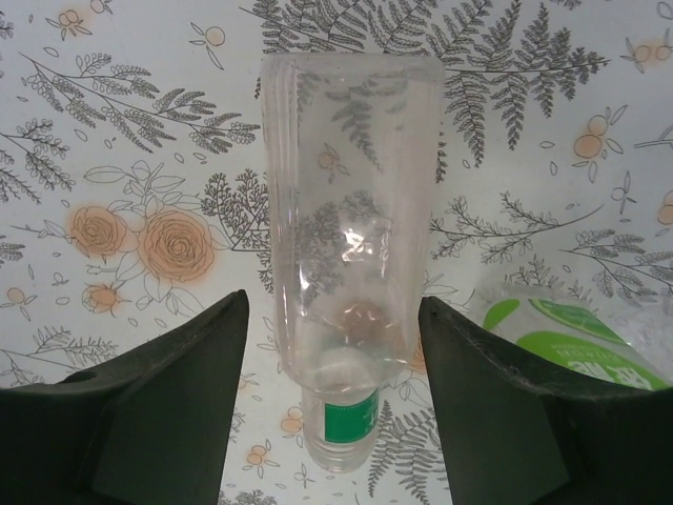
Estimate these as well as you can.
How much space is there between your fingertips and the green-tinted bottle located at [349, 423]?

That's about 3.2 inches.

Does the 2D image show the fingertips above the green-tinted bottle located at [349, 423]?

Yes.

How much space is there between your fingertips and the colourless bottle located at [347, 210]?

That's about 2.8 inches.

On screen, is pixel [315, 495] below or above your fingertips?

In the camera image, pixel [315, 495] is below the fingertips.

